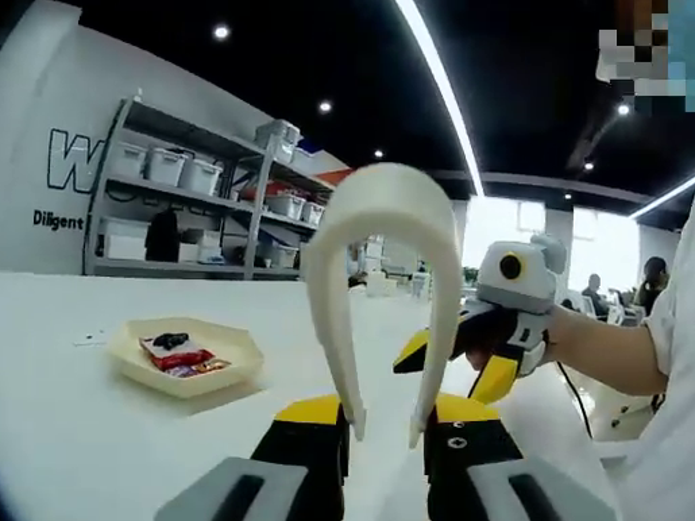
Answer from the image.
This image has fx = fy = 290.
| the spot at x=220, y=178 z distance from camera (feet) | 8.9 |
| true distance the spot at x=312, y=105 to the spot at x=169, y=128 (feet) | 6.6 |
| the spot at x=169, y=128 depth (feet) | 6.0 |
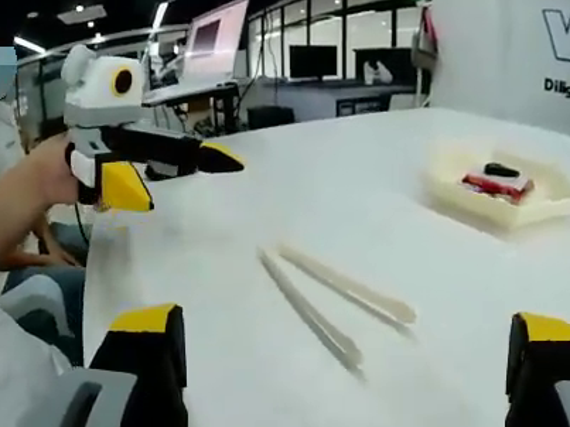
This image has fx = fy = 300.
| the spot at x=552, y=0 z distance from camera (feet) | 3.8 |
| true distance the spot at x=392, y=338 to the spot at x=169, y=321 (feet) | 0.4 |
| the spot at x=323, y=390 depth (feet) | 0.5 |
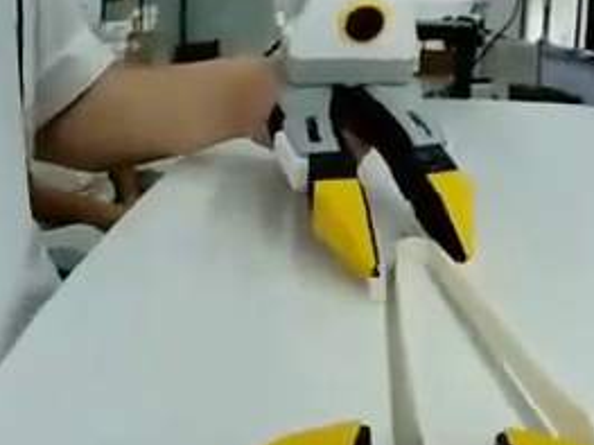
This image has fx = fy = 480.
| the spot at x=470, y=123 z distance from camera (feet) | 1.7 |
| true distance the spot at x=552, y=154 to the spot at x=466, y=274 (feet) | 0.8 |
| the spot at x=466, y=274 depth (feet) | 0.7 |
